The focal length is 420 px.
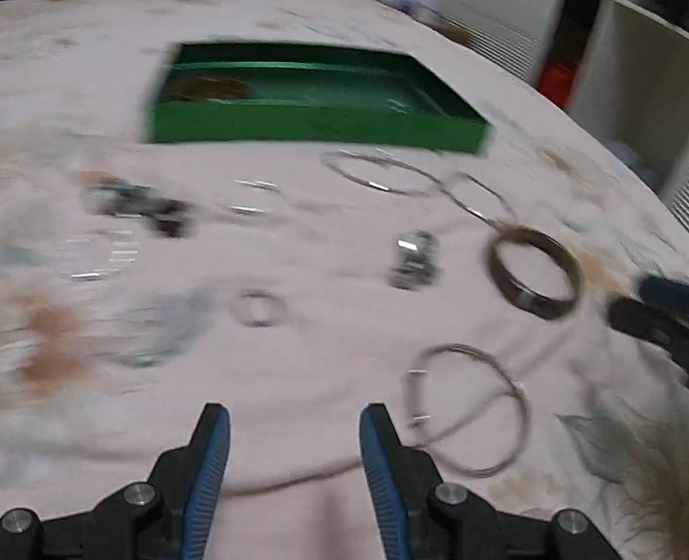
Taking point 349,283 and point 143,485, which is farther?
point 349,283

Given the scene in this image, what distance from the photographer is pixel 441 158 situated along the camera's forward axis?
35.5cm

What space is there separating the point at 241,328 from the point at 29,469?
0.117 m

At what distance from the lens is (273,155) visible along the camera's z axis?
0.306 metres

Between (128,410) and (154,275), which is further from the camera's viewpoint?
(154,275)

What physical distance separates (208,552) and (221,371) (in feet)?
0.255

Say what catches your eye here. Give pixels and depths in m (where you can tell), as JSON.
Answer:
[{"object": "flowered bedspread", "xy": [301, 500], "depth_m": 0.145}, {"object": "thin wire bangle", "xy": [469, 410]}, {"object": "green tray", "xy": [315, 133], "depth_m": 0.328}]

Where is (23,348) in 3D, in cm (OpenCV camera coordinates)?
(-14.8, 3.0, 15.2)

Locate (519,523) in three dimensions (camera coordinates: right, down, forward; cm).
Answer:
(3.9, 5.1, 7.4)

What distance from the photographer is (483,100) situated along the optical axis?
0.494 meters

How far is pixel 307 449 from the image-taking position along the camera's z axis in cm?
15.9

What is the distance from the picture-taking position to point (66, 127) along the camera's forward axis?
11.66 inches

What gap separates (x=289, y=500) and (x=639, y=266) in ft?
1.106

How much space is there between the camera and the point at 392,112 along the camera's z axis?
0.330 metres

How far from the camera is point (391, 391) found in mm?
187

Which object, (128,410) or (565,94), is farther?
(565,94)

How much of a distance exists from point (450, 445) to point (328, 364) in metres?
0.068

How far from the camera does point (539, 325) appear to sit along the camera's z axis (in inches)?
9.23
